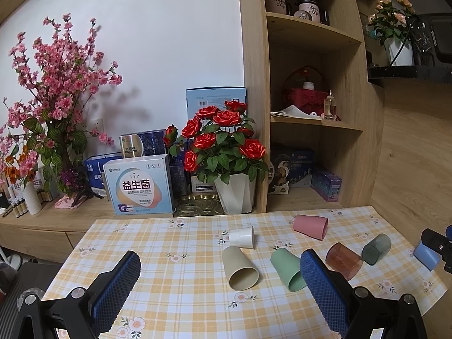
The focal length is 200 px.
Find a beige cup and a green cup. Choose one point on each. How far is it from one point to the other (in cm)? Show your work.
Beige cup: pixel (242, 276), depth ≈ 45.0 cm
Green cup: pixel (285, 262), depth ≈ 42.0 cm
Difference across the image ≈ 10.4 cm
Depth difference = 45.0 - 42.0 = 3.0 cm
Total distance = √(difference across the image² + depth difference²) = √(10.4² + 3.0²) = 10.8 cm
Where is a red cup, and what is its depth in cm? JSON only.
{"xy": [314, 226], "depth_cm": 55.5}
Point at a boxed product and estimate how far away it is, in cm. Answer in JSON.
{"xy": [139, 183], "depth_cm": 74.9}
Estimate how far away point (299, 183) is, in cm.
98.9
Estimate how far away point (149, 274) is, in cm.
46.7
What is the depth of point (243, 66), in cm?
81.8
